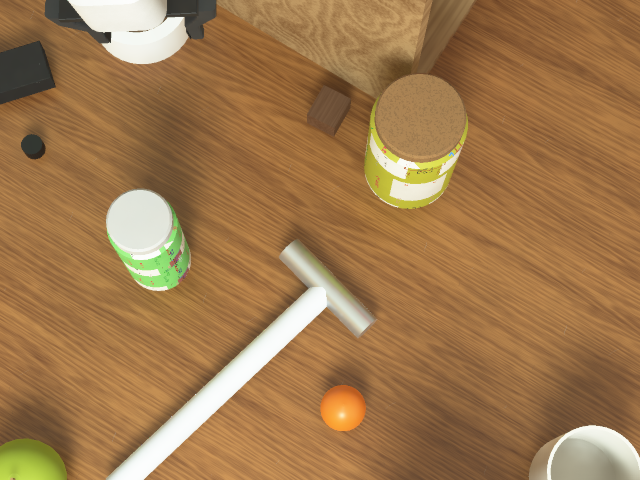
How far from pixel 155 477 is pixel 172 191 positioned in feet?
0.923

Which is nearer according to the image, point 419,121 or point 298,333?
point 419,121

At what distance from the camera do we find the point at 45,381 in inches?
45.50

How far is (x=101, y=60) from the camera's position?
4.068 feet

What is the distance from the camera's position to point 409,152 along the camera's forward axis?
41.55 inches

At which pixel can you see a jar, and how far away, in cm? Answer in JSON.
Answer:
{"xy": [148, 239], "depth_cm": 103.4}

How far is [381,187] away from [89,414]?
13.93 inches

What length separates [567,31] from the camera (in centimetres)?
125.2

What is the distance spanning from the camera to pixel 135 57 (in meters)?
1.223

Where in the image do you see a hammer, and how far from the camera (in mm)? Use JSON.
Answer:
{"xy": [253, 357], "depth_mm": 1138}

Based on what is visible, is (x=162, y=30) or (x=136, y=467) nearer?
(x=136, y=467)

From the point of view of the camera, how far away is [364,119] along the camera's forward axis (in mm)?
1226

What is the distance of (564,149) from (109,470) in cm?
54.9

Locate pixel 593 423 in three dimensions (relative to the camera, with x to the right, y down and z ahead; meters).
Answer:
(0.261, 0.175, 1.150)

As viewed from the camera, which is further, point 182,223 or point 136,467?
point 182,223

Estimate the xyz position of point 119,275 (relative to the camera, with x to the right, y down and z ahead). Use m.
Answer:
(-0.197, 0.035, 1.183)

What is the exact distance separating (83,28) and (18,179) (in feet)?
1.165

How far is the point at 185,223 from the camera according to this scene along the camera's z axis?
1.197 m

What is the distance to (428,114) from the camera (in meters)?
1.064
